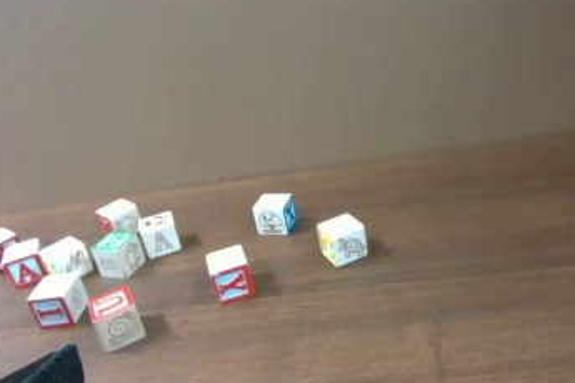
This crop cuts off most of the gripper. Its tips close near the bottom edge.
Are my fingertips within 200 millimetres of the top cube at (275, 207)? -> no
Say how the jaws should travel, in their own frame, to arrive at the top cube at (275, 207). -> 65 millimetres to the left / 160 millimetres down / 378 millimetres forward
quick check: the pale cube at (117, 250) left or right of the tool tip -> left
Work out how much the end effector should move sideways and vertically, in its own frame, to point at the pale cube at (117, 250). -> 201 millimetres to the left / 181 millimetres down
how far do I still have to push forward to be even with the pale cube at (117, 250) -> 333 millimetres
